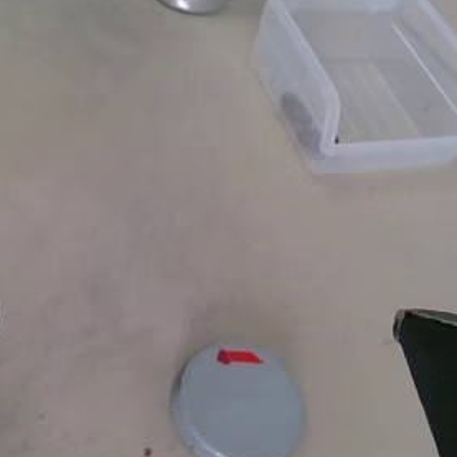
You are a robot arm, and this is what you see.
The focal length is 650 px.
Planning a pinch grasp on the grey round lid: how wide is it, in inches? Digits only.
1.8
